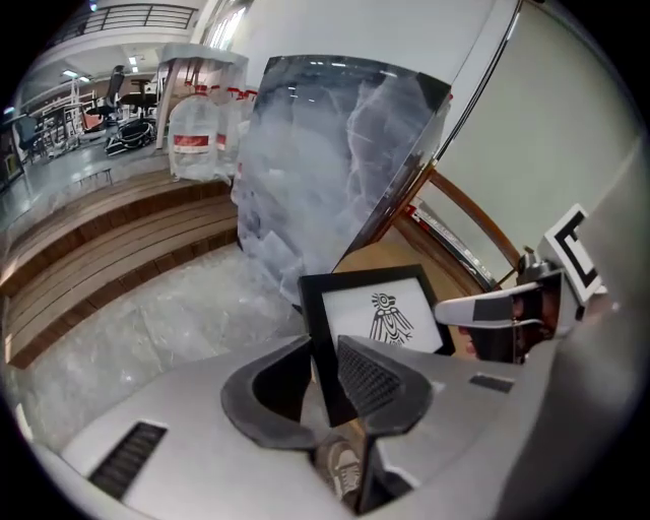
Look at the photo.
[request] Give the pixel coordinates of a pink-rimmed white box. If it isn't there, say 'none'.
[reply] none
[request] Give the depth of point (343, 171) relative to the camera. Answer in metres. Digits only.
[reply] 0.305
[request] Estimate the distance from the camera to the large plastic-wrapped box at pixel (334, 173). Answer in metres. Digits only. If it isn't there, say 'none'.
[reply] 0.318
